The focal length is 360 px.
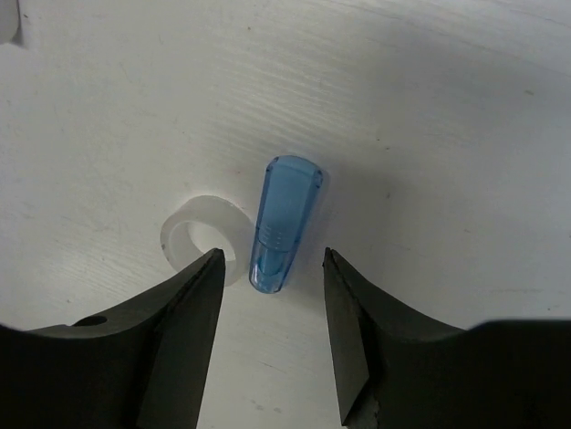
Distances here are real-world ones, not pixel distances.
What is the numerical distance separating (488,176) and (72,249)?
0.870 feet

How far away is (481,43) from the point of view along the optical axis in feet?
0.437

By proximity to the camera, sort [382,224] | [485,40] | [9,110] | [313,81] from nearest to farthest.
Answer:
1. [485,40]
2. [313,81]
3. [382,224]
4. [9,110]

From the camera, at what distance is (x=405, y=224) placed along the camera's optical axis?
17.6 cm

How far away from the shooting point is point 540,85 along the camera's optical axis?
134 millimetres

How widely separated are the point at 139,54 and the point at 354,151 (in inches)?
4.46

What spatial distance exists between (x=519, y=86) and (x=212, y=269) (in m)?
0.135

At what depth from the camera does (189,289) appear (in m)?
0.099

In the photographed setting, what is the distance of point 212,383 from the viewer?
0.288 metres

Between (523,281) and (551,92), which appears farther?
(523,281)

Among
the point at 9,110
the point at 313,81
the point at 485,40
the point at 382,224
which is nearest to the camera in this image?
the point at 485,40

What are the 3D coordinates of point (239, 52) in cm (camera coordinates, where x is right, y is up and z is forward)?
(-2.0, 7.2, 15.9)

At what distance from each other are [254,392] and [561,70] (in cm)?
27.5

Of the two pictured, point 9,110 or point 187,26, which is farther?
point 9,110

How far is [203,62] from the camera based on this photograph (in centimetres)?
16.5

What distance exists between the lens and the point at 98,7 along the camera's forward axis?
0.547 feet

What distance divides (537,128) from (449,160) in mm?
34

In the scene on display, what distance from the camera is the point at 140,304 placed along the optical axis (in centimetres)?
8.8

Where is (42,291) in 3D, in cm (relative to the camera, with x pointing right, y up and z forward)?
(-20.0, -6.3, 29.1)

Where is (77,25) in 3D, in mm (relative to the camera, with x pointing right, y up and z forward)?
(-101, 92, 173)

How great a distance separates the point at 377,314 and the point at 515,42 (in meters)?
0.118

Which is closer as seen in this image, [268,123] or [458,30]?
[458,30]

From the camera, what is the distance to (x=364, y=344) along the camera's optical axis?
0.234ft
